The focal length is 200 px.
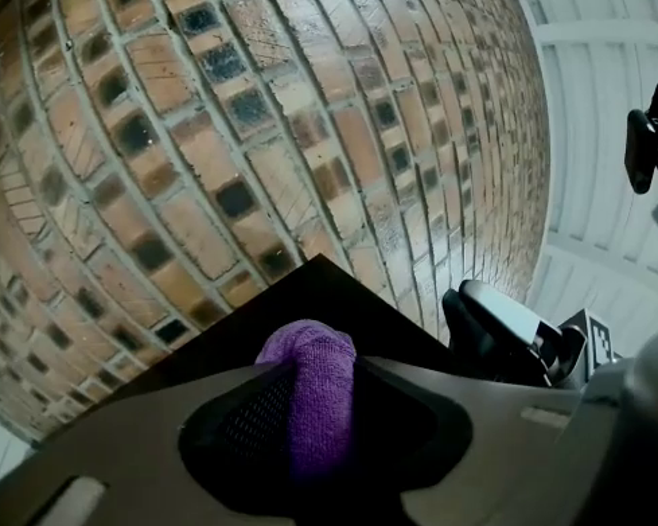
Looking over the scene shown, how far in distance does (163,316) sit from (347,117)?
1.205ft

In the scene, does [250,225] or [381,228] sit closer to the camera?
[250,225]

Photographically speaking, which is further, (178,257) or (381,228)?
(381,228)

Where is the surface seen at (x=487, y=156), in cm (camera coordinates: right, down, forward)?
(40.9, -26.4, 40.8)

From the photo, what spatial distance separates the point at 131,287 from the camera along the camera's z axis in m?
0.190

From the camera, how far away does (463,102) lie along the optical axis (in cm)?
31.2

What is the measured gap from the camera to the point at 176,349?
247 mm

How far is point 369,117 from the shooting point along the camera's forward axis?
246mm

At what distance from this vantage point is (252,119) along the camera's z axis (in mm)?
188

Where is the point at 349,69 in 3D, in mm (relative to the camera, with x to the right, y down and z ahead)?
(31, -259, 206)

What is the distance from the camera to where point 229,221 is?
0.729 feet

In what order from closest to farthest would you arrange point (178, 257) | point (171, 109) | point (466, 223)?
point (171, 109) → point (178, 257) → point (466, 223)

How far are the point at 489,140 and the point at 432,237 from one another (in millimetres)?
317

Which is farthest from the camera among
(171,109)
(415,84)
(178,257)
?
(415,84)

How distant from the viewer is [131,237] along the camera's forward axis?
0.568 feet

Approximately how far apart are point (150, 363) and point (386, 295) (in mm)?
437

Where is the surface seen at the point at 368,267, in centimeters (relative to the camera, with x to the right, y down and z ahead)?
(6.7, 0.7, 34.8)

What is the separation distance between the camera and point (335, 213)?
28.2cm

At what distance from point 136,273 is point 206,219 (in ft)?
0.375

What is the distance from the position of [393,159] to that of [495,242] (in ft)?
1.834

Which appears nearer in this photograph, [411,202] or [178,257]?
[178,257]

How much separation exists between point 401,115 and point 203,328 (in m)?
0.441

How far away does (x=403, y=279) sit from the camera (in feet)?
1.329
